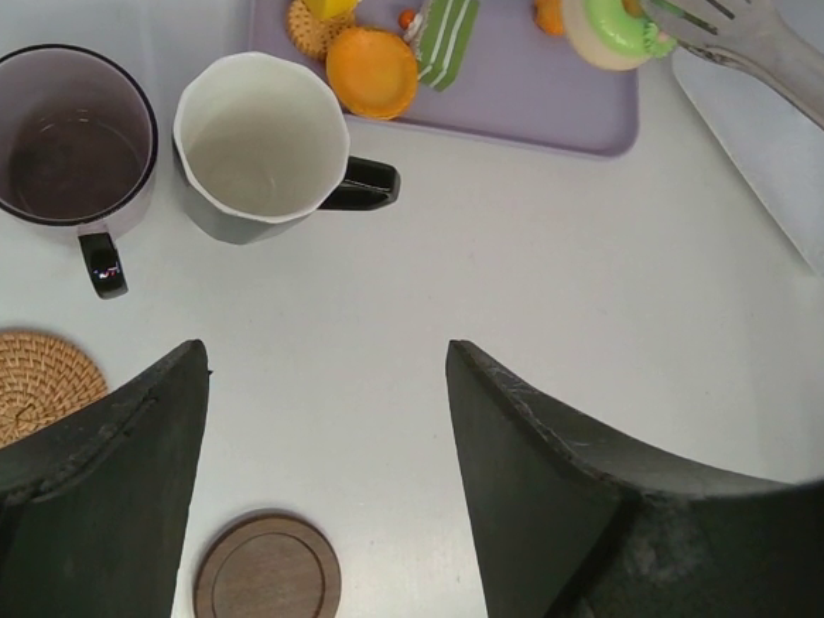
1. If the photo were rotated 360 degrees, which side would the wicker coaster seen at <20, 378> end up on, right or left?
A: left B: right
A
2. Should someone push the mauve mug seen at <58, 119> leftward, as the camera sees it, to bring it within the gripper's reach?
A: yes B: no
B
